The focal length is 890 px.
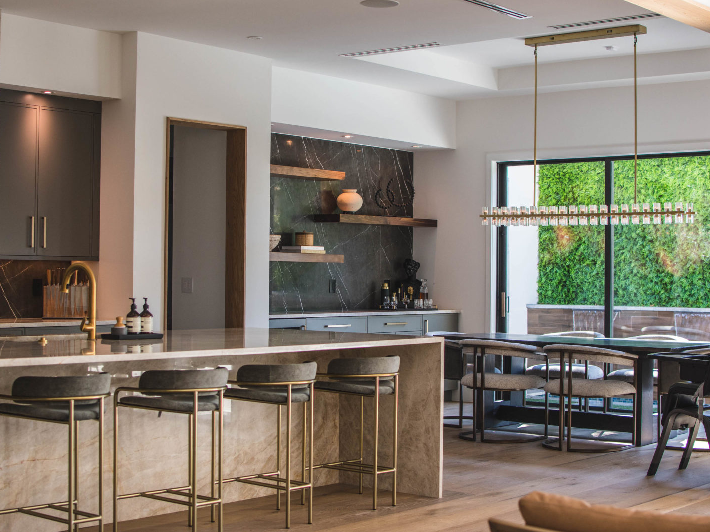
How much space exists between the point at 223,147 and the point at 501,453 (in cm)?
321

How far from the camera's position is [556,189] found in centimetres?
843

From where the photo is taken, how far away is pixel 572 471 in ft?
18.4

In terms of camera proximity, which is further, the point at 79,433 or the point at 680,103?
the point at 680,103

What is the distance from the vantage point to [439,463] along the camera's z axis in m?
4.87

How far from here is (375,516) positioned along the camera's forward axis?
447 centimetres

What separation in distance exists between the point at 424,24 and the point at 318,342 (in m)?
2.58

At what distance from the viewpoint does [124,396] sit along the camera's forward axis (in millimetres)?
4310

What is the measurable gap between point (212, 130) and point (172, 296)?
1391 millimetres

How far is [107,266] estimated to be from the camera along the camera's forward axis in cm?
628

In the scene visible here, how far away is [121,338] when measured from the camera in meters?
4.30

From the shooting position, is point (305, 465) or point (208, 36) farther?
point (208, 36)

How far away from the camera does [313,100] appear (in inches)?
299

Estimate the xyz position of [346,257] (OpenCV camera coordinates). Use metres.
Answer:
(-0.08, -0.08, 8.60)

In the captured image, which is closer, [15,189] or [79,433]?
[79,433]

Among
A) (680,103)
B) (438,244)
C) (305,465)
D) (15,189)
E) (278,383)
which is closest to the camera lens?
(278,383)

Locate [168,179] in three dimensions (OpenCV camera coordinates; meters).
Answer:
(-1.33, -0.61, 6.29)

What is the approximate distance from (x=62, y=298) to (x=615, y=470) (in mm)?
3884

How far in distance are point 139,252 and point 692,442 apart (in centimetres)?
385

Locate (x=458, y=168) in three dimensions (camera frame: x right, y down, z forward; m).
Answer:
(1.04, -0.98, 8.89)

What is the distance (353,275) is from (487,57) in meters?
2.42

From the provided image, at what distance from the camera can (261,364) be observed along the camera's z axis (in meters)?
4.84

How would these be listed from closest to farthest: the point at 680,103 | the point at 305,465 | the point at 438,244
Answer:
the point at 305,465, the point at 680,103, the point at 438,244
